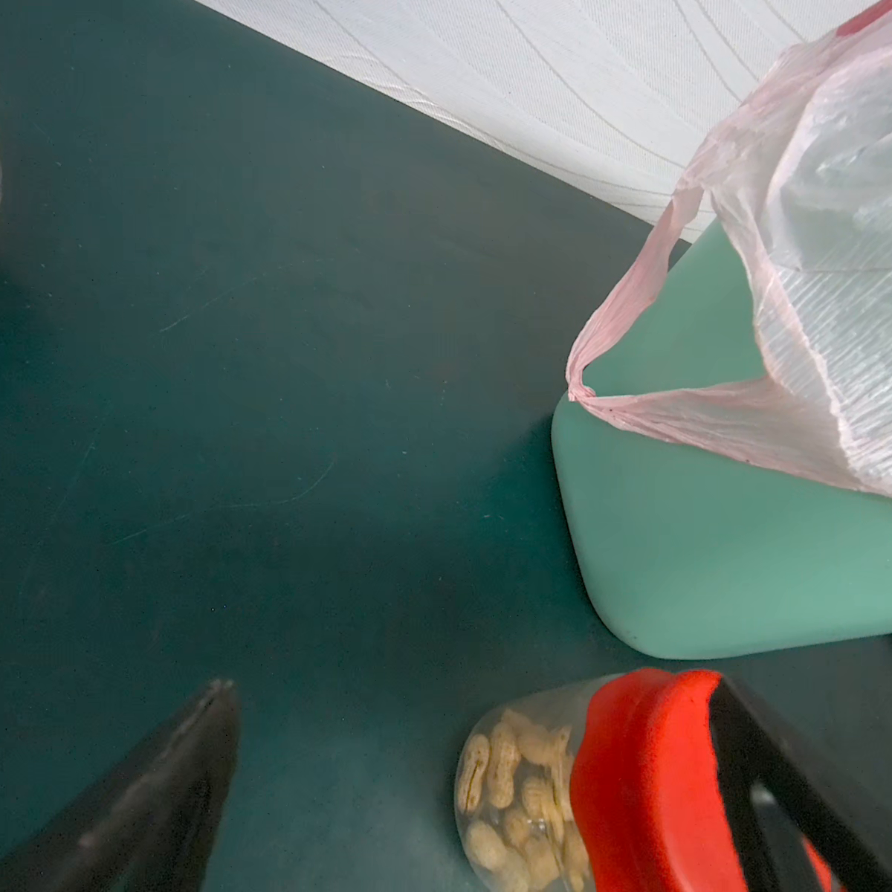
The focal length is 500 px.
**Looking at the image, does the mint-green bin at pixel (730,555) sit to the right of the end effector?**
Yes

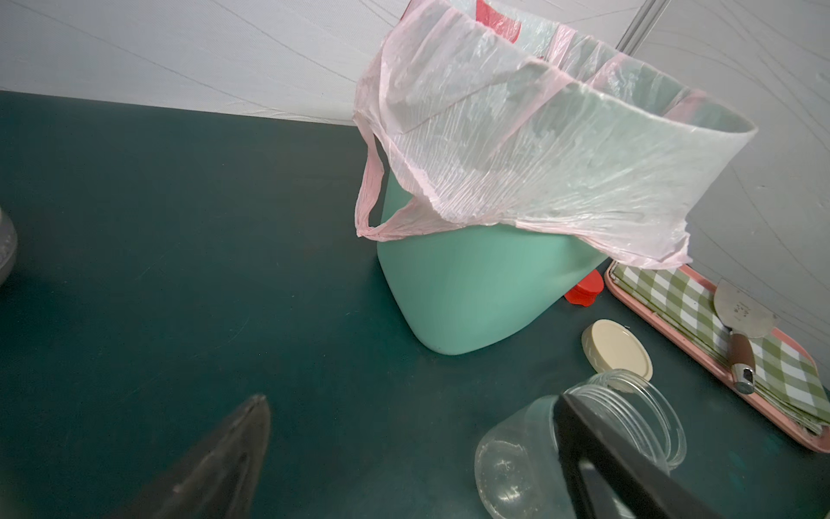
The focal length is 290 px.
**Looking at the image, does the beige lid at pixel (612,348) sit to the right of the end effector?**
Yes

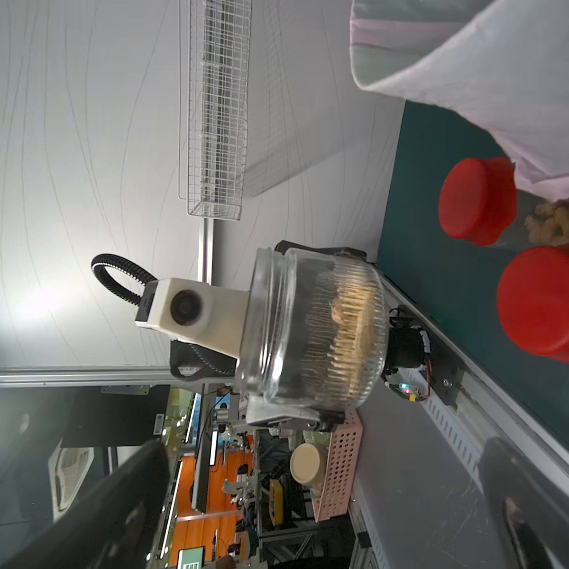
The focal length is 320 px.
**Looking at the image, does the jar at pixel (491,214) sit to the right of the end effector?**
Yes

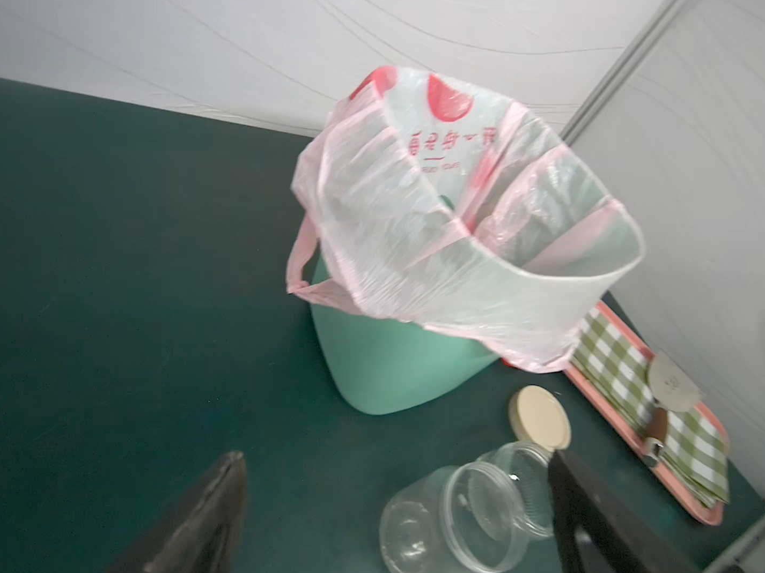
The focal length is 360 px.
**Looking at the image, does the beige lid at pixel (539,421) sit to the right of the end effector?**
Yes

